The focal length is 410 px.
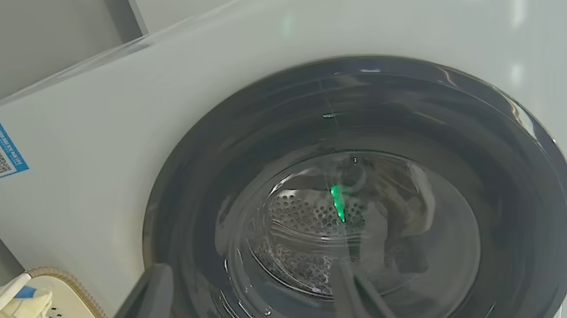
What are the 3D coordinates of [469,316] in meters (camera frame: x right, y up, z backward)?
(0.225, -0.192, -0.495)

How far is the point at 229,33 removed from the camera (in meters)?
0.384

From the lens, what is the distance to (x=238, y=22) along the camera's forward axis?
38.1 centimetres

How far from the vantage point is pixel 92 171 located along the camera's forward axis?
0.427 meters

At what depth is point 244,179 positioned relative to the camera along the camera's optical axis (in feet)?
1.465

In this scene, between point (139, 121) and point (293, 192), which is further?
point (293, 192)

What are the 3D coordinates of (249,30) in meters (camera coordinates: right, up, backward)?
(-0.031, 0.112, -0.384)

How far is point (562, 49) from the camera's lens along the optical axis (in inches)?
16.17

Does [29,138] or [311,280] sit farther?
[311,280]

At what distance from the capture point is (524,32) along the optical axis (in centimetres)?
40.4

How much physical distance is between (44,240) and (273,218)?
279mm

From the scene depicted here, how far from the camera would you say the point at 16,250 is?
0.457m

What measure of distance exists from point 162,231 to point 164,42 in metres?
0.191

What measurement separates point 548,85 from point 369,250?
0.831 ft

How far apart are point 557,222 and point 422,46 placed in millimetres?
233

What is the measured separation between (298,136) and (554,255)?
12.02 inches

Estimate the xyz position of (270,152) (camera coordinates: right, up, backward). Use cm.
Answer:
(-1.5, 0.5, -43.1)

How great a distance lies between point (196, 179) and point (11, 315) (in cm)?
23.7

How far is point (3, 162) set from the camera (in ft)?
1.377

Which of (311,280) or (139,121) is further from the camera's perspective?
(311,280)

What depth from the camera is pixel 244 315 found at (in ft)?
1.761
